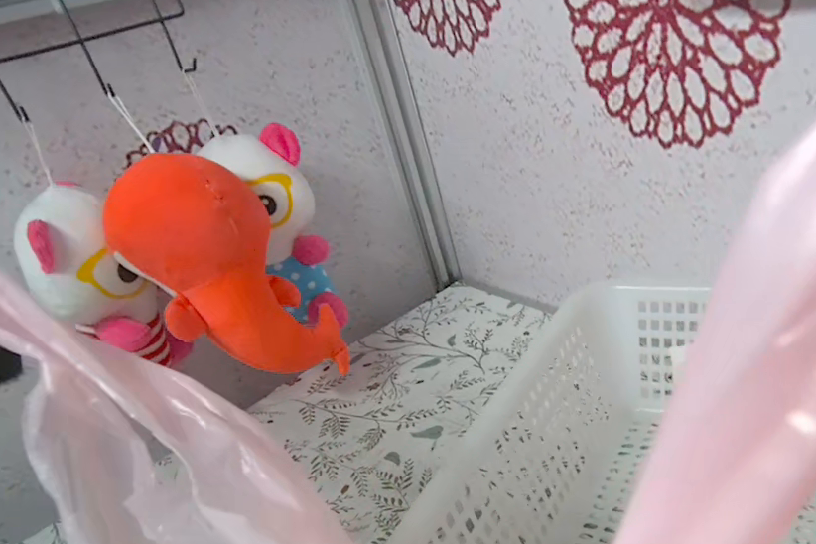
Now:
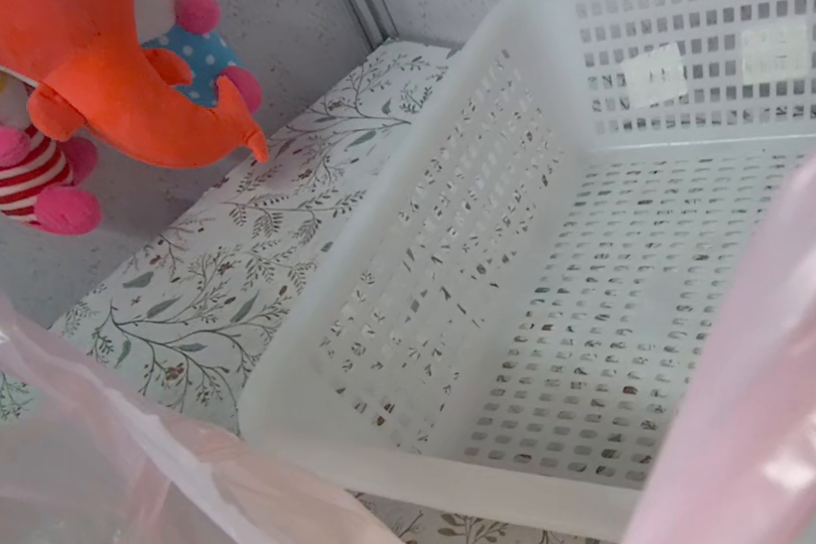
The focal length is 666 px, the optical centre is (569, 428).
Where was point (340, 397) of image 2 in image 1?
out of view
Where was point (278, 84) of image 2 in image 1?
[355, 305]
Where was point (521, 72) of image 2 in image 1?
[588, 345]
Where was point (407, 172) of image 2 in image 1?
[498, 420]
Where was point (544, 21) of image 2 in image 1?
[610, 309]
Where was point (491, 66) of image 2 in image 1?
[568, 340]
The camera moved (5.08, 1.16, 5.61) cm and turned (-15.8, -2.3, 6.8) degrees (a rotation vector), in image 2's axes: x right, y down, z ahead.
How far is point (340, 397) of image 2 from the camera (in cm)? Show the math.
Match in image 1: out of view, so can't triangulate
Estimated depth ~ 31.9 cm
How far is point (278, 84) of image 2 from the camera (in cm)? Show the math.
Match in image 1: (355, 305)
Lens distortion: small, but non-square pixels can throw off triangulation
Estimated depth ~ 72.0 cm
